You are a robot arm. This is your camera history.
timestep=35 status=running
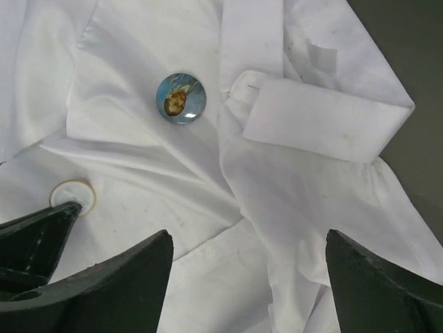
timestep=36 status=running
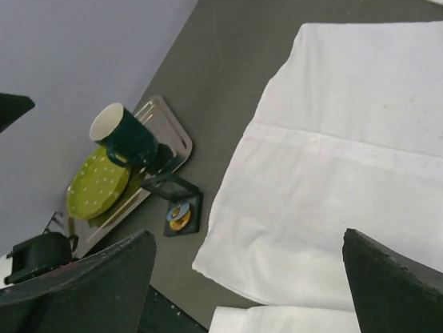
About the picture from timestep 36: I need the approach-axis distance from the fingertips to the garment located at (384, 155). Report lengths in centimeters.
~20.4 centimetres
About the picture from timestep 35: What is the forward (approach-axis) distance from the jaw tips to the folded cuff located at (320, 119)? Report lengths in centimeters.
~11.0 centimetres
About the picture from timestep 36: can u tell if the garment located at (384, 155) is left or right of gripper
Right
